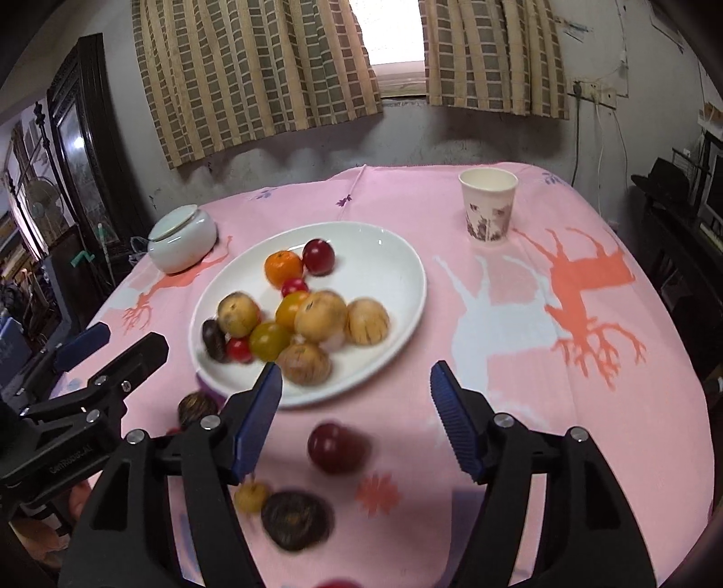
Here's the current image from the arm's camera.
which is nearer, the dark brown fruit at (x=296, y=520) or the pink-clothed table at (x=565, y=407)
The dark brown fruit is the nearer one.
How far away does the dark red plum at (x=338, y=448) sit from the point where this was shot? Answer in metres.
Roughly 0.157 metres.
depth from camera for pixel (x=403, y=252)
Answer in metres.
Depth: 0.296 metres.
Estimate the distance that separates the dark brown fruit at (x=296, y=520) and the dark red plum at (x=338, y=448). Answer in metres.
Roughly 0.060 metres.
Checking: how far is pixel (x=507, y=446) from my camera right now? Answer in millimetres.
61 millimetres or so.
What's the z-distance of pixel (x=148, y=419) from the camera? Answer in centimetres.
Roughly 21.6 centimetres.
